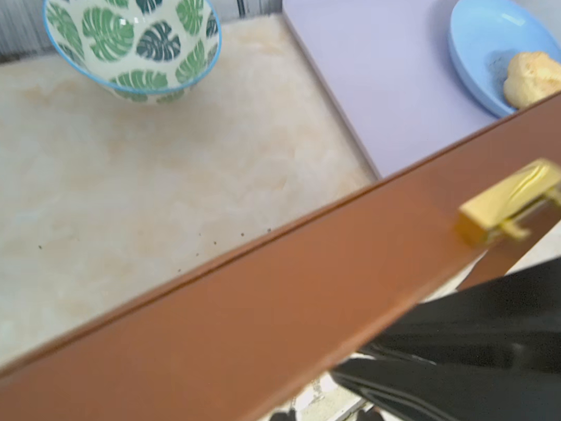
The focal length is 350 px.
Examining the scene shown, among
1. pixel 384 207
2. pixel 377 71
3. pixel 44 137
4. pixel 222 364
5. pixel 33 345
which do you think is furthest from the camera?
pixel 377 71

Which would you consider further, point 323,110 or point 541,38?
point 541,38

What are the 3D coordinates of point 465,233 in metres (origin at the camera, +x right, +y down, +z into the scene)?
(0.042, 0.005, 0.075)

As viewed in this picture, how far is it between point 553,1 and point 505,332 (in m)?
0.620

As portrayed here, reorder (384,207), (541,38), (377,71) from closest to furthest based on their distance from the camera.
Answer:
1. (384,207)
2. (377,71)
3. (541,38)

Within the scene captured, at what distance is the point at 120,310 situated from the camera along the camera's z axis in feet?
0.221

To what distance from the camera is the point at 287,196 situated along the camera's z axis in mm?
310

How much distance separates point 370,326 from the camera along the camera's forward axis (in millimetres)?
65

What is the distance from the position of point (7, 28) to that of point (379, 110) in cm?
32.2

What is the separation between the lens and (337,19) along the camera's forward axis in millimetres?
396

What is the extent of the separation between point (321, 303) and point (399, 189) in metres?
0.035

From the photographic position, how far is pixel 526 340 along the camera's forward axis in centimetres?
7.5

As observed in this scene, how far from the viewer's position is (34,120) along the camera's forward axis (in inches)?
11.37

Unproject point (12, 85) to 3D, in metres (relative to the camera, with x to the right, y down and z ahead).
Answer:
(-0.203, -0.089, 0.295)

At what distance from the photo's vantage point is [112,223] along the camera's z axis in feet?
0.893

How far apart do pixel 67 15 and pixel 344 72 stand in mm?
242

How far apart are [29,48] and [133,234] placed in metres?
0.173

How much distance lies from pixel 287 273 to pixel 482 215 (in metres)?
0.044

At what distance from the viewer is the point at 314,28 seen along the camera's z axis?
38.0 centimetres

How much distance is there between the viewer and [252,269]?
72 mm

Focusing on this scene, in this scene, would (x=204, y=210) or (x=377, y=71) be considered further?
(x=377, y=71)

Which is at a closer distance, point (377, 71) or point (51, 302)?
point (51, 302)

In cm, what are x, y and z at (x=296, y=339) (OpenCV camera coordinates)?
(0.3, 2.2, 6.4)
